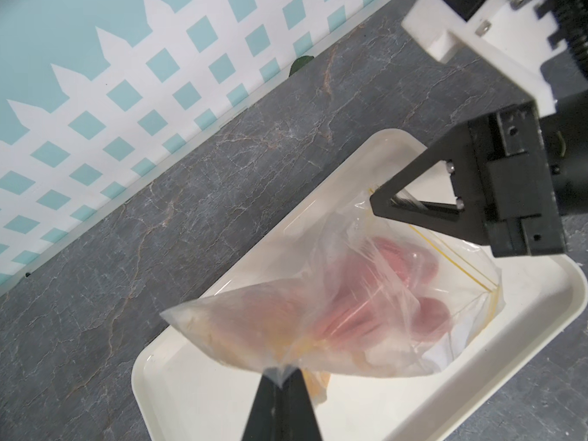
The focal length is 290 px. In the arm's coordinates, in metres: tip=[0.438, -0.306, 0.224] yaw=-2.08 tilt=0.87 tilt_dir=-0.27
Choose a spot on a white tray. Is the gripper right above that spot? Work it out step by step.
White tray: at (220, 420)
Going straight down, the gripper lands at: (338, 358)
Offset right in the image: about -0.122 m
Offset up in the image: about -0.056 m
Image right, in the arm's axes = (cos(yaw), sin(yaw)) = (cos(-2.08), sin(-2.08)) = (-0.487, -0.873)
Image up, in the arm's axes = (-sin(yaw), cos(yaw)) = (0.873, -0.487)
Move = offset right * image right + offset up * image up = -0.122 * (-0.487, -0.873) + (-0.056) * (0.873, -0.487) = (0.011, 0.134) m
Target = tip + move = (0.438, -0.306) + (0.011, 0.134) = (0.449, -0.172) m
Distance to move = sqrt(0.011^2 + 0.134^2) = 0.134 m
Lined up (within 0.02 m)? 0.134 >= 0.02, so no
